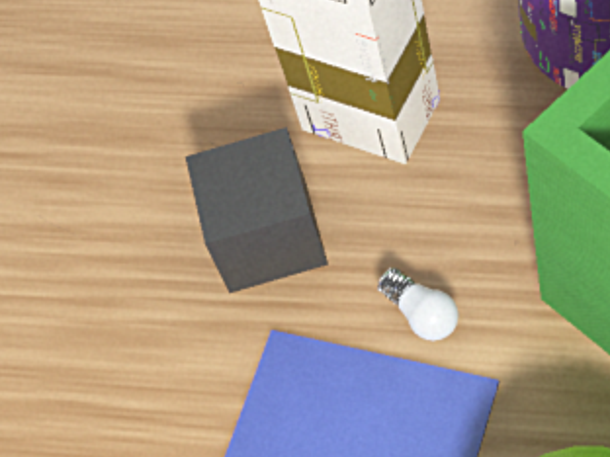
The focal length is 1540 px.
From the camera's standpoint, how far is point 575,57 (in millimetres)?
612

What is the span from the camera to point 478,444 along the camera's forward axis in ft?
1.865

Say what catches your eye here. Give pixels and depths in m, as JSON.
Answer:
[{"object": "block", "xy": [255, 209], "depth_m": 0.591}, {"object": "bulb", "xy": [421, 305], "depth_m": 0.583}]

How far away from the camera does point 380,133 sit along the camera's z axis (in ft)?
2.048

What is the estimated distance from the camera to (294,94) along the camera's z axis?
631 mm

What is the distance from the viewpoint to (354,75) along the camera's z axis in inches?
23.35
